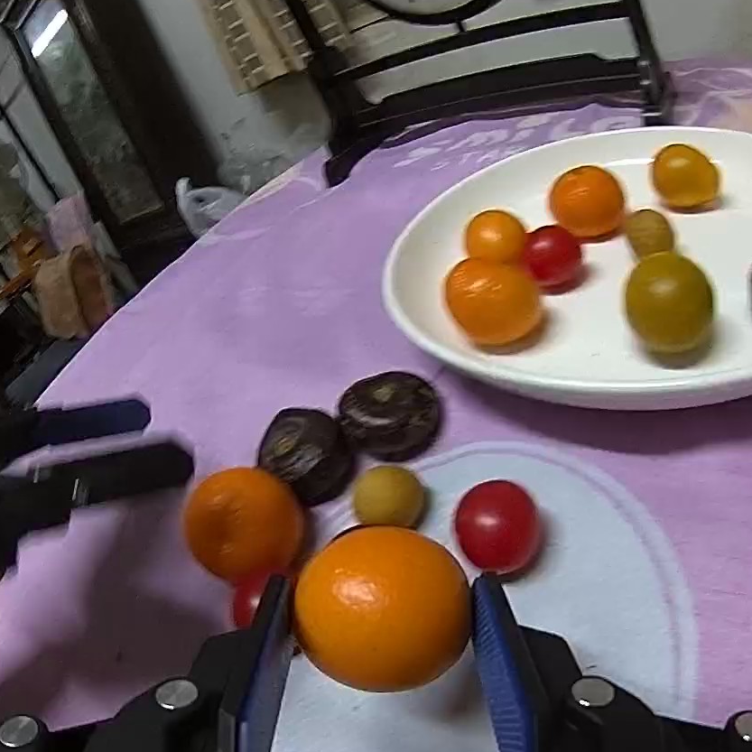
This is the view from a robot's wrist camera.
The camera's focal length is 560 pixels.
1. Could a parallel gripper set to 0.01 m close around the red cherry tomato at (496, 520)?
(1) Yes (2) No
(2) No
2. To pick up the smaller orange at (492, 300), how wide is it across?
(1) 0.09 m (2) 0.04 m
(2) 0.04 m
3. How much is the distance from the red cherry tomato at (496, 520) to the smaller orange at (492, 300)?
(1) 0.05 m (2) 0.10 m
(2) 0.10 m
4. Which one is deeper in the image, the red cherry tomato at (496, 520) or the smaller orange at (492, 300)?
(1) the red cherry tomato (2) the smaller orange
(2) the smaller orange
